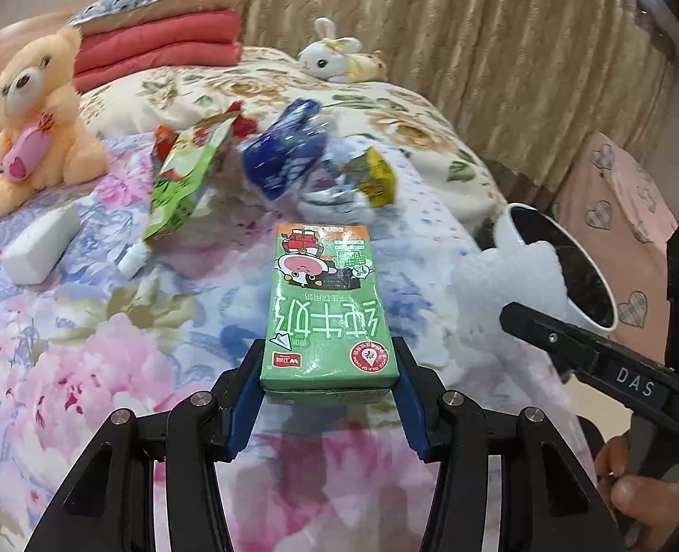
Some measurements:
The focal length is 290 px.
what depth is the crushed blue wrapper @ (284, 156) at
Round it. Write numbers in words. eighteen centimetres
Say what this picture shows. It shows a gripper at a green carton on a bed scattered with wrappers, with soft toys in the background.
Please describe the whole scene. A black gripper reaches over a bed with a flowery cover, with a green carton between its jaws. Crumpled wrappers and other small items are spread on the bed, with soft toys, folded pinkish-red bedding and a brown curtain behind them. On the right are a white bin with a dark inside and a hand at the edge of the picture.
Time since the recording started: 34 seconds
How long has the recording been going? 34 seconds
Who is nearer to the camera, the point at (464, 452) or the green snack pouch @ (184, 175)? the point at (464, 452)
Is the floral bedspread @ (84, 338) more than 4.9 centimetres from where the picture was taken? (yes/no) yes
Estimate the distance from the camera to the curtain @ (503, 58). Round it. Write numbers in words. one hundred six centimetres
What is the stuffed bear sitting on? The stuffed bear is sitting on the flowery bed cover.
